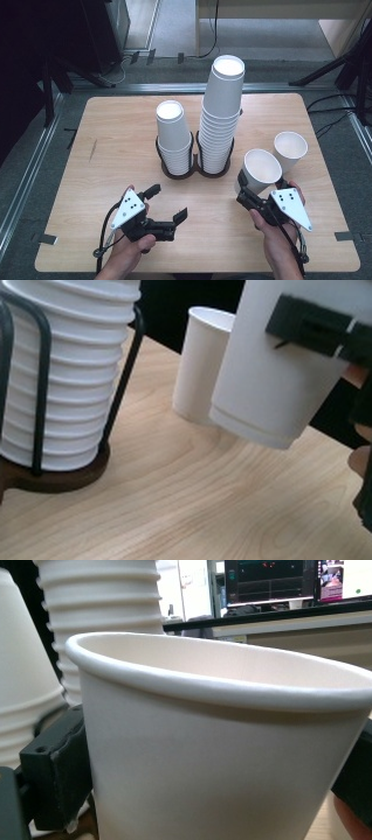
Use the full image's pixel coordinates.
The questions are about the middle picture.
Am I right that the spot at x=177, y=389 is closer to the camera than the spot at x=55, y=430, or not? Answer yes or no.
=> No
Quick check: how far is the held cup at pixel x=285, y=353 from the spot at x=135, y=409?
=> 22.2 cm
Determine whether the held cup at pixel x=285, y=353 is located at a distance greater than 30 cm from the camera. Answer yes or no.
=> No
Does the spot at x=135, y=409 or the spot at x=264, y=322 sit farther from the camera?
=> The spot at x=135, y=409
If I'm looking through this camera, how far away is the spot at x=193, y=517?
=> 29.7 cm
